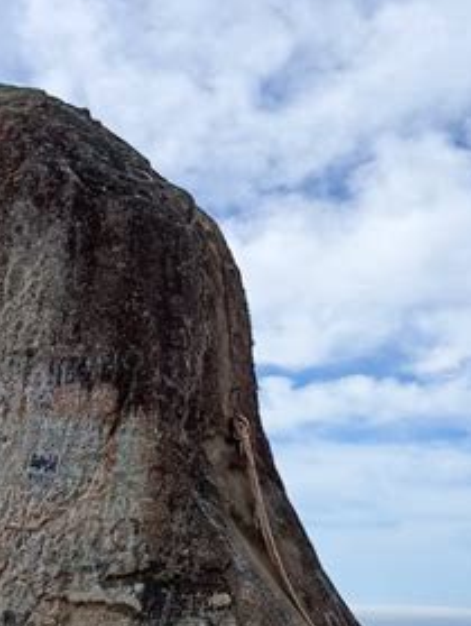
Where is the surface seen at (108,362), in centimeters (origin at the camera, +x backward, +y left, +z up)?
(-561, 59, -23)

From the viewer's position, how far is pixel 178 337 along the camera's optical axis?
227 inches

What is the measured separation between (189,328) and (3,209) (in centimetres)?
112

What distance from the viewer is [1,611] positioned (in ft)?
17.0

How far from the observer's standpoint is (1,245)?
5.99 meters

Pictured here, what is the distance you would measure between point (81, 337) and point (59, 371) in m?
0.19

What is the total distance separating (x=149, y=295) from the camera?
5779 millimetres

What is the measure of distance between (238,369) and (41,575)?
1698 mm

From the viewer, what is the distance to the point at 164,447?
18.0ft

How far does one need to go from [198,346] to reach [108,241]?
67cm

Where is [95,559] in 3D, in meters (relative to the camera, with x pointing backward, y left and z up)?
(-5.18, 0.61, -1.08)

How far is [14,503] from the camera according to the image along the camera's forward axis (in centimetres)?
540

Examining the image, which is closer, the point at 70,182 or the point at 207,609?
the point at 207,609

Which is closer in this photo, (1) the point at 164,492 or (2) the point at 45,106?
(1) the point at 164,492

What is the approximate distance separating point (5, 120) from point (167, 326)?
1.42m

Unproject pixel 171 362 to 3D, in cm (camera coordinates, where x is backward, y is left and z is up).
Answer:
(-570, 30, -24)

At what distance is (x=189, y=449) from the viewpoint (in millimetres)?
5577

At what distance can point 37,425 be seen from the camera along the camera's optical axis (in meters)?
5.54

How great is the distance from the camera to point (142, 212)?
5.95 metres

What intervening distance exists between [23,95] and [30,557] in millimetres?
2507
